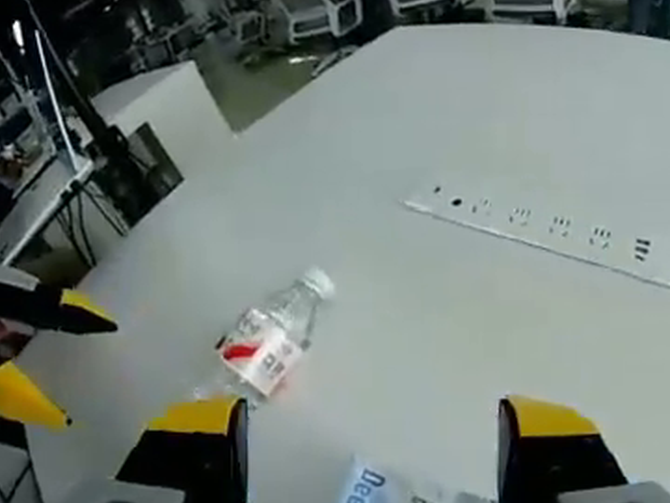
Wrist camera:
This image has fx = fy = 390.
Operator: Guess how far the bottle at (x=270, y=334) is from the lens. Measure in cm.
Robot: 30.4 cm.
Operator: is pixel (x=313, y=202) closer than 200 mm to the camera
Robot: No.
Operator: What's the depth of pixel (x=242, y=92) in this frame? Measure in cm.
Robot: 358.0 cm.
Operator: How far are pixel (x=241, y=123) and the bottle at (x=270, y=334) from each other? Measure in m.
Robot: 2.906 m.
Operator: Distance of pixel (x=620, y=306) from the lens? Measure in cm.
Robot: 24.9 cm.
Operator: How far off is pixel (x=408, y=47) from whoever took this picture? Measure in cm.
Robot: 79.3 cm.
